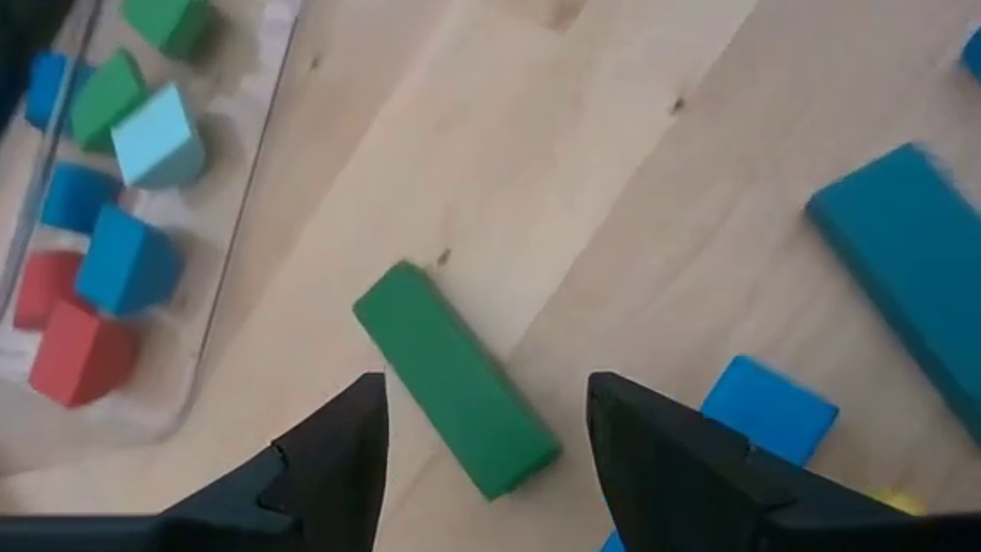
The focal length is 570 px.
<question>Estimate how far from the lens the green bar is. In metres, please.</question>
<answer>0.17</answer>
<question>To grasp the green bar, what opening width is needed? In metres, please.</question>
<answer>0.03</answer>
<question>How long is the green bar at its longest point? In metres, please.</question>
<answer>0.08</answer>
